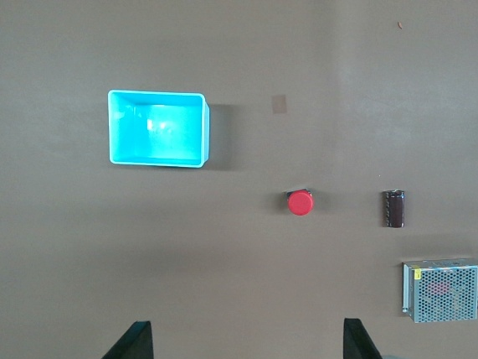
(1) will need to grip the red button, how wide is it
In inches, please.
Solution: 1.5 inches
